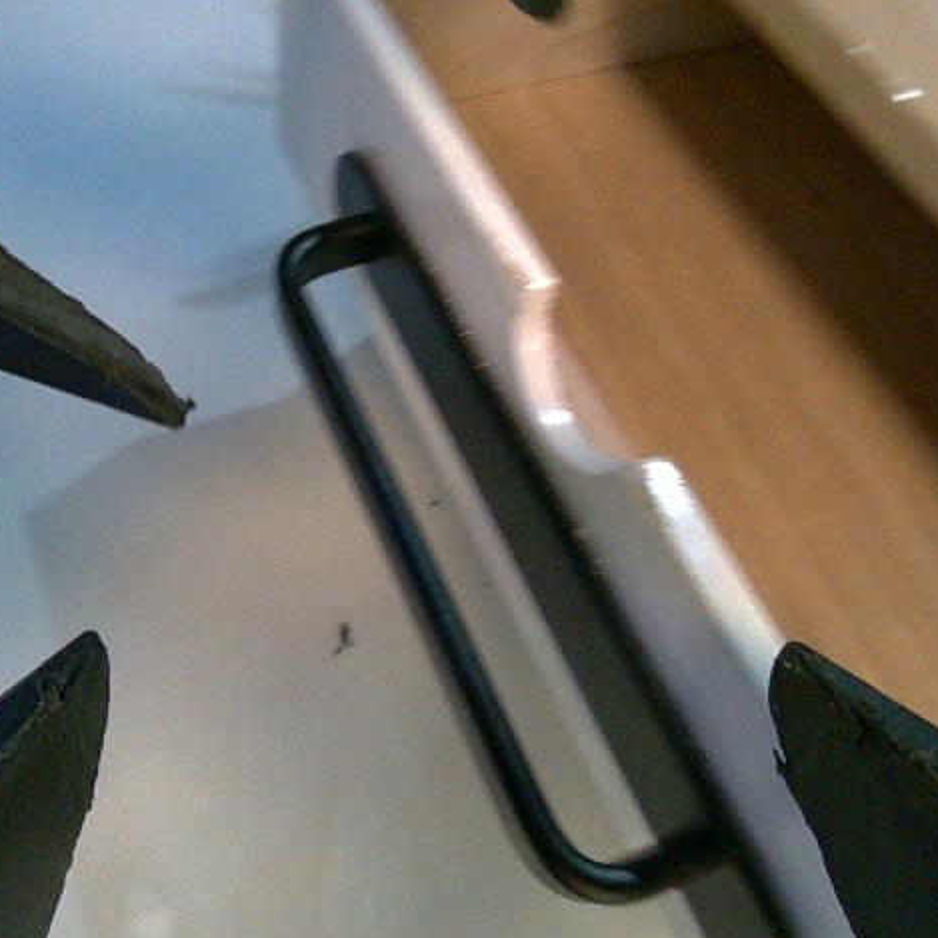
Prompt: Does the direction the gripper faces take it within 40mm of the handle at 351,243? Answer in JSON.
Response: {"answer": true}

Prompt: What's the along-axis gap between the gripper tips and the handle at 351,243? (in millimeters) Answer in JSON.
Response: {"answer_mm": 134}

